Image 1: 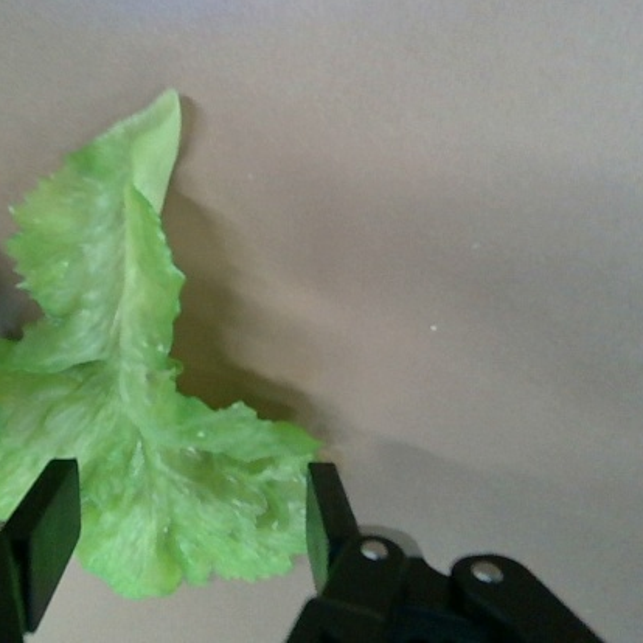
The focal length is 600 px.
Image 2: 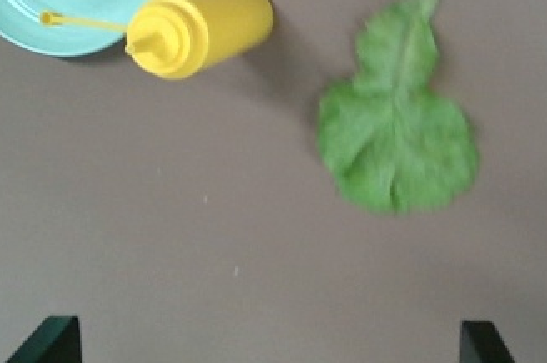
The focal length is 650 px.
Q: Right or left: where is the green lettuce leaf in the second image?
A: right
